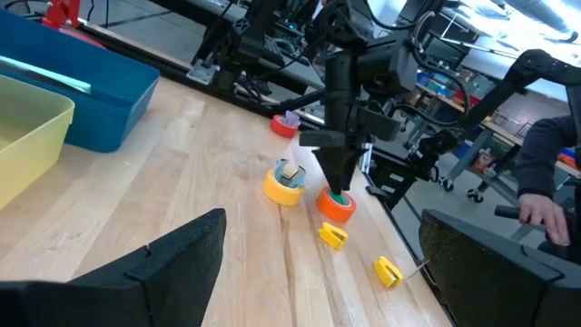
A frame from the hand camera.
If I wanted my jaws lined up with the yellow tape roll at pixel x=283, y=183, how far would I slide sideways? It comes to 2.5 centimeters to the left.
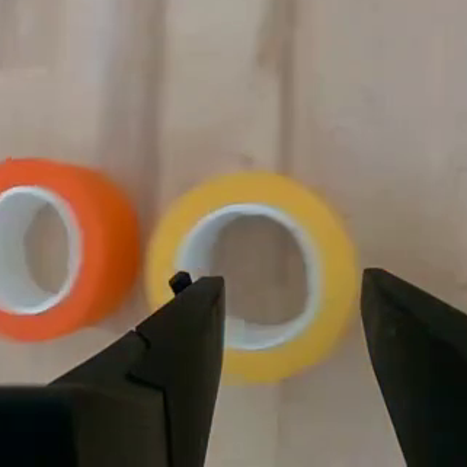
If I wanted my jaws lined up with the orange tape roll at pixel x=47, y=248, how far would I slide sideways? It comes to 8.8 centimeters to the left.
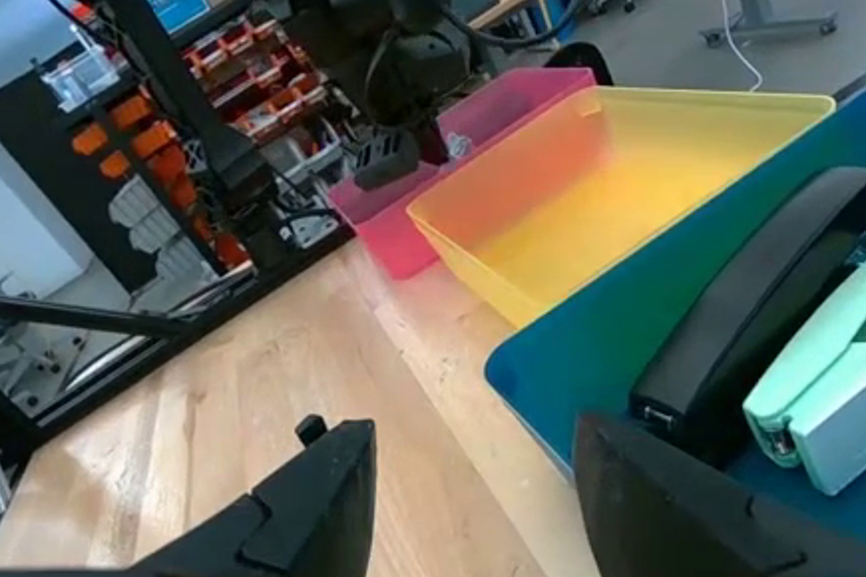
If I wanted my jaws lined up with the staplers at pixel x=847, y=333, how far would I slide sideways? It comes to 15.7 centimeters to the right.
